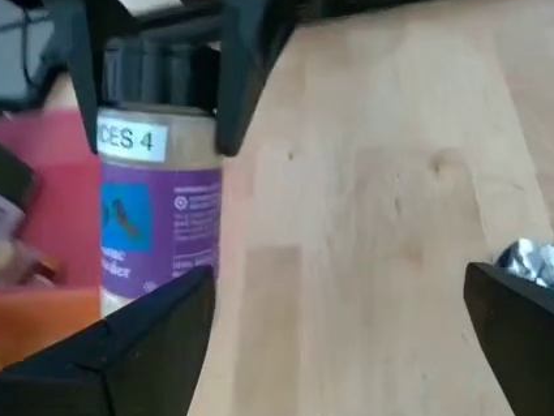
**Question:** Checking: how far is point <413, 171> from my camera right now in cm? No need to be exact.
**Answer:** 35

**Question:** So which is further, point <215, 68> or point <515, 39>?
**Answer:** point <515, 39>

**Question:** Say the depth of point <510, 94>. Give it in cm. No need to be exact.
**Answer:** 36

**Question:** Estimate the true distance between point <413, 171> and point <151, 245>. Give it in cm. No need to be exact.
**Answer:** 26

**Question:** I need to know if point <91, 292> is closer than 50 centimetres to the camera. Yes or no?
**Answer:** Yes

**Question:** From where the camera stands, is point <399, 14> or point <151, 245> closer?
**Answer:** point <151, 245>

